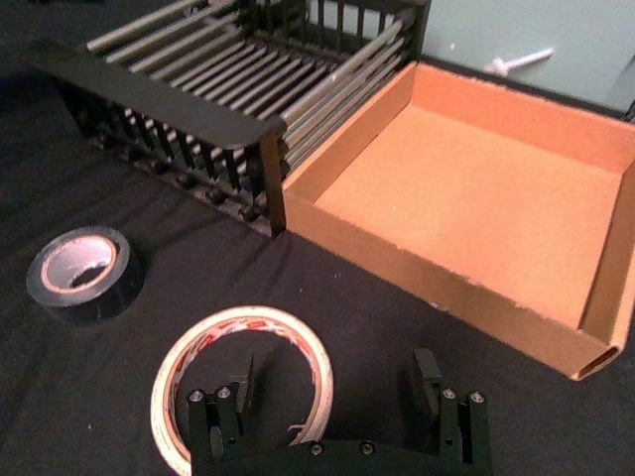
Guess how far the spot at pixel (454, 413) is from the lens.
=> 5.9 in
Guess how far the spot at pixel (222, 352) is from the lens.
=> 8.7 in
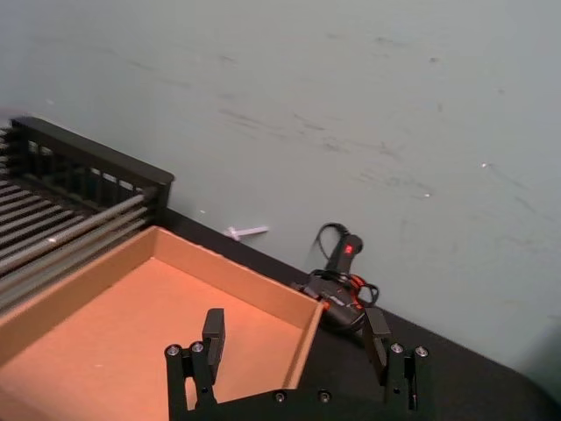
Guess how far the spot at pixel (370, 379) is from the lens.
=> 12.9 in
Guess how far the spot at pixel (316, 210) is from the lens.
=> 17.0 in
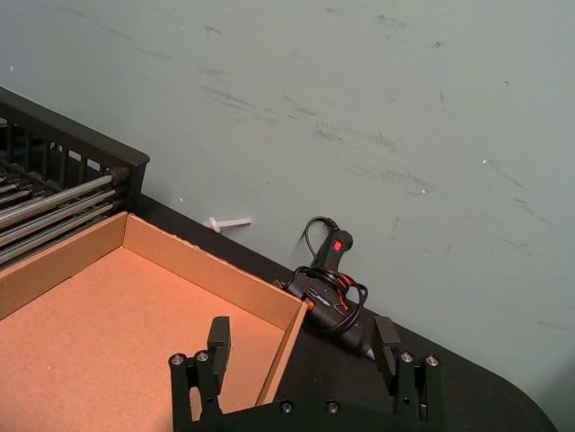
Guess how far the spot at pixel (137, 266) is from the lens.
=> 13.6 in
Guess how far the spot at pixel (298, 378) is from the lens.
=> 11.7 in
